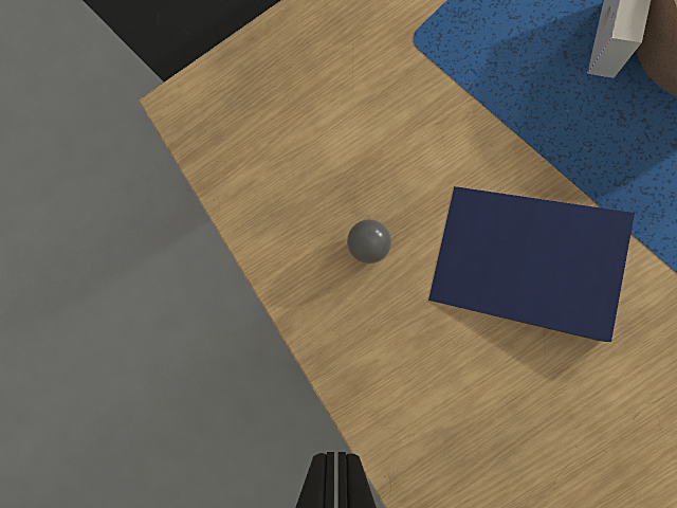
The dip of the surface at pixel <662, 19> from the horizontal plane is 87 deg.
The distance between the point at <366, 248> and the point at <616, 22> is 10.7 inches.
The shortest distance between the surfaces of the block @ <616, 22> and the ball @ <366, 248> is 9.2 inches.
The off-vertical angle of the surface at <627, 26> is 90 deg.
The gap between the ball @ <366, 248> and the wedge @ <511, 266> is 1.8 inches.
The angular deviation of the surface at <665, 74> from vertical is 5 deg.
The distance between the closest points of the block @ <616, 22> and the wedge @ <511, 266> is 5.1 inches.
